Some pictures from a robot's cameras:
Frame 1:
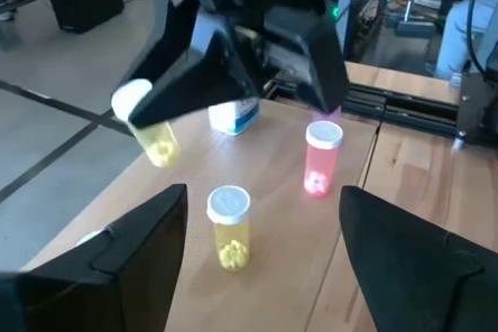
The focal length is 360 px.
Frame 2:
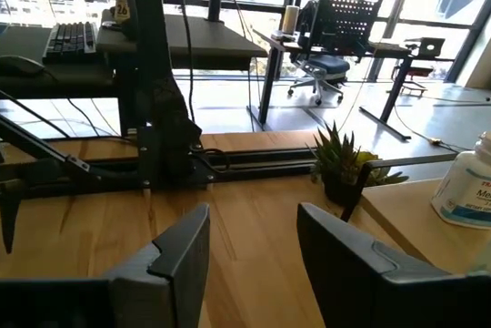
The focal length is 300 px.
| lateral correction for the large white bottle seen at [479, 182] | Right |
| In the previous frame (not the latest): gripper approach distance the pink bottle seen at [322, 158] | 159 millimetres |
